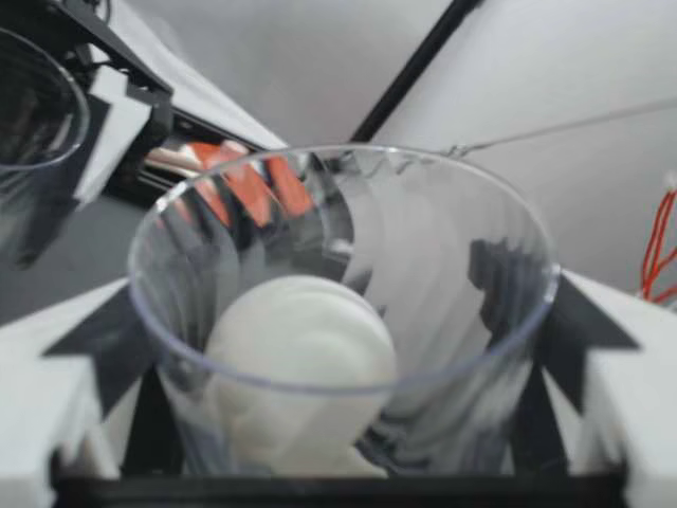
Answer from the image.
Along the camera's viewing axis, the spot at pixel <509, 60> is 82 centimetres out.
In the depth comparison of the spot at pixel <271, 128> and the spot at pixel <643, 121>, the closer one is the spot at pixel <643, 121>.
The spot at pixel <392, 125> has a depth from the camera of 92 centimetres.
